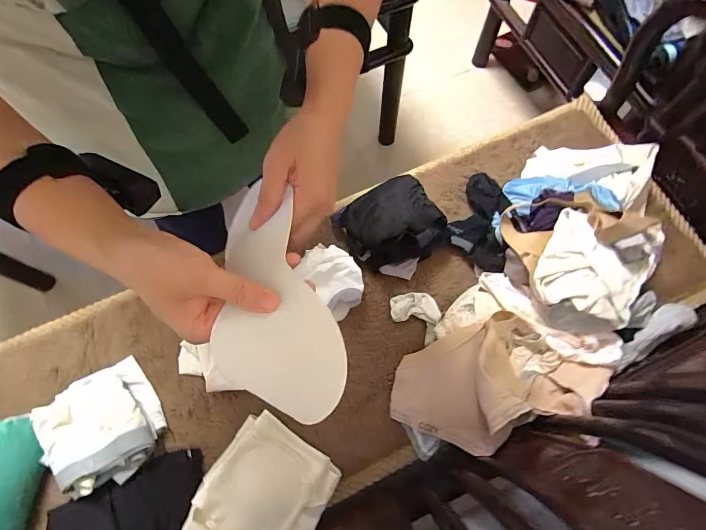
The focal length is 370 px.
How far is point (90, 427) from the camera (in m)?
0.57
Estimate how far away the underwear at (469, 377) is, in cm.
58.6
